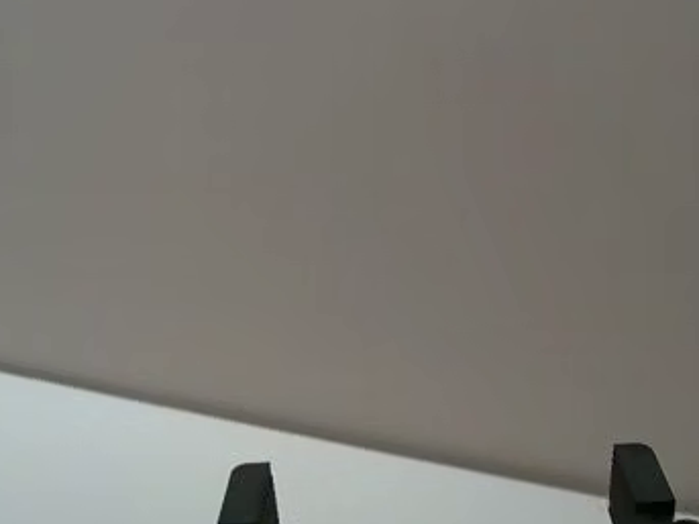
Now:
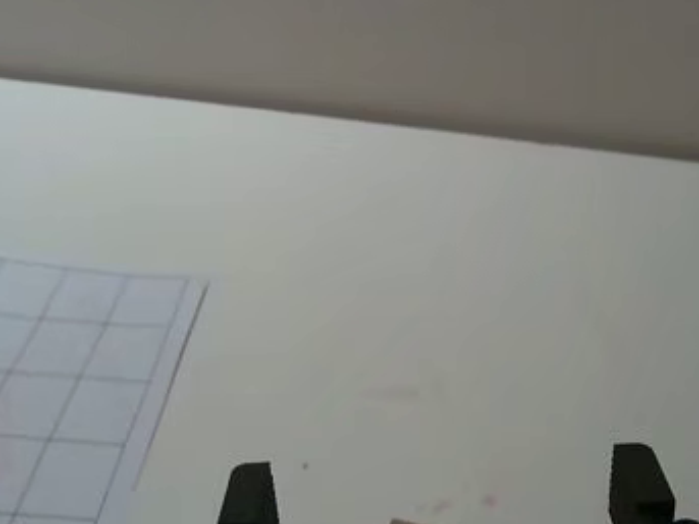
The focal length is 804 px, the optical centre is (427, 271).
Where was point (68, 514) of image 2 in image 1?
out of view
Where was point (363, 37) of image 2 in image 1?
[503, 401]
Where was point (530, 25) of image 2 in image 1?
[663, 405]
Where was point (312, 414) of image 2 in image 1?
out of view
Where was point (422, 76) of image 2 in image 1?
[555, 439]
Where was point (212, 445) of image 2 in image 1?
out of view
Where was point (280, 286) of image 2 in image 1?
out of view
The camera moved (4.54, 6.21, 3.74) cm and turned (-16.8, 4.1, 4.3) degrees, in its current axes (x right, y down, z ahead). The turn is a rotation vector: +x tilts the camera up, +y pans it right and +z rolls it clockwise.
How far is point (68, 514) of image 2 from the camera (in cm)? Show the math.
Same point in image 1: out of view, so can't triangulate
Depth ≈ 26.6 cm
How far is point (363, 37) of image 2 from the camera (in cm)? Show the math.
Same point in image 1: (503, 401)
Lens distortion: small
With the camera's turn undone = (503, 401) rotated by (16.8, -4.1, -4.3) degrees = (445, 160)
Shift in y = 160 - 37 = 123 px
Pixels from centre = 160 - 271 = -111 px
Depth = (focal length · move down - pixels from centre · move ahead) / shift = (804 · 6.21 - (-111) · 3.74) / 123 = (4992.84 - (-415.14)) / 123 = 5407.98 / 123 = 44.0 cm
